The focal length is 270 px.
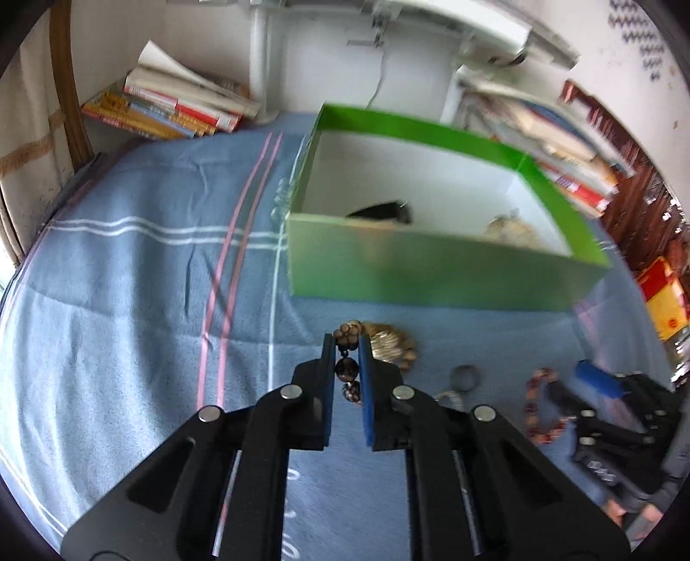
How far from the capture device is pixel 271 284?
19.1cm

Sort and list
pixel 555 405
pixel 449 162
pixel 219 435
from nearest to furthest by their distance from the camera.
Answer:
pixel 219 435, pixel 555 405, pixel 449 162

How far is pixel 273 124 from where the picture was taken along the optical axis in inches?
15.26

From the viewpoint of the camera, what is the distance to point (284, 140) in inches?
12.87

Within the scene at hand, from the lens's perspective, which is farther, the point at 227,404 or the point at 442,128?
the point at 442,128

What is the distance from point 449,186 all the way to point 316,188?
170mm

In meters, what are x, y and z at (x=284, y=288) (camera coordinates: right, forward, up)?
(-0.043, 0.189, -0.011)

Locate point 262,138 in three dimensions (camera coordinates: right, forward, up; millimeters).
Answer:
(-115, 323, 188)

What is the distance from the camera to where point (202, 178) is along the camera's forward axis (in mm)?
265

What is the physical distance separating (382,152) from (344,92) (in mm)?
254

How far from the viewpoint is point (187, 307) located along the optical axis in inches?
6.63

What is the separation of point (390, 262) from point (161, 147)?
0.392 meters

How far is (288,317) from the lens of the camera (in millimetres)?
176

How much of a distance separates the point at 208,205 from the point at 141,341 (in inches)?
5.88

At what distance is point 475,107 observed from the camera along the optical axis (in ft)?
1.056

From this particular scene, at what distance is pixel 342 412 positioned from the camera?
141mm

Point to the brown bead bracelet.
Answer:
(390, 345)
